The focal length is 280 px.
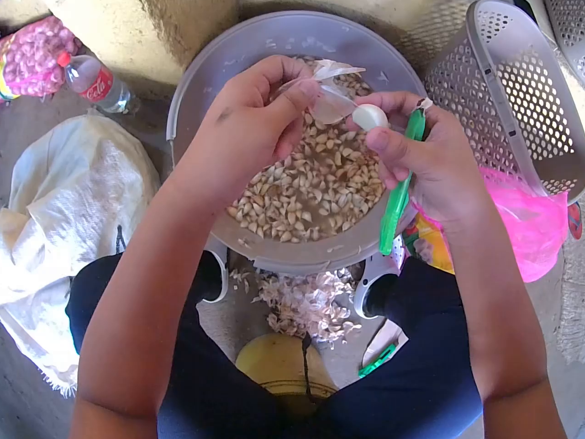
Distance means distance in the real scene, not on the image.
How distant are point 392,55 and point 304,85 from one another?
495mm

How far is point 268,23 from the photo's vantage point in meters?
0.52

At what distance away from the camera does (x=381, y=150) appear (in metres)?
0.17

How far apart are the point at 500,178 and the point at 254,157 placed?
0.50 metres

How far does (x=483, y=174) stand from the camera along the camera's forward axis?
1.544ft

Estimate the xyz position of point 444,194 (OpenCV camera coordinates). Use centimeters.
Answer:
(10.3, -1.7, 17.1)

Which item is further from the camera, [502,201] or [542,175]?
[542,175]

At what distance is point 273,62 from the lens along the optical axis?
169mm

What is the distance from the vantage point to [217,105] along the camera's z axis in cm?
16.1

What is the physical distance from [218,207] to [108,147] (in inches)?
15.40

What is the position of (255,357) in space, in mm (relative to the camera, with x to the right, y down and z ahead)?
(-85, 302, 567)

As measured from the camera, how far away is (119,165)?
436 mm

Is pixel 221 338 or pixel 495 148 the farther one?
pixel 221 338

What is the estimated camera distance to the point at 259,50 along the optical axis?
588 millimetres

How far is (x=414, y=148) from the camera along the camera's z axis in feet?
0.54

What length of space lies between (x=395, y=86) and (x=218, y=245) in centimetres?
55.1

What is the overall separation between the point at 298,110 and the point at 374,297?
1.858ft

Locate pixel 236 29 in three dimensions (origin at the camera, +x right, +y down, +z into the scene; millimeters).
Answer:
(-126, -396, 487)

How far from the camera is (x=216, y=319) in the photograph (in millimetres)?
680

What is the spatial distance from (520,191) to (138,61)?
73.9 centimetres
